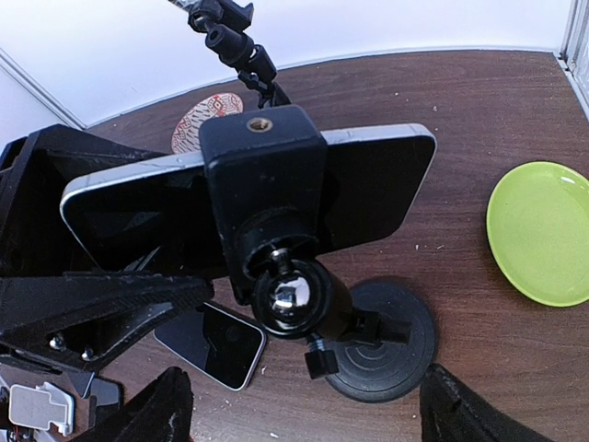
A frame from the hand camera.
Prompt: Which way, right or left, should a helper shove the phone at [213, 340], as seen by the camera, so the gap between it and the gripper shrinks?
Response: right

Prompt: Left or right: which direction should I push the green plate at [538, 204] to close its gap with the photo's centre line?
Response: left

Prompt: Would turning the camera right swing it toward or away from the green plate at [538, 204]?
Response: toward

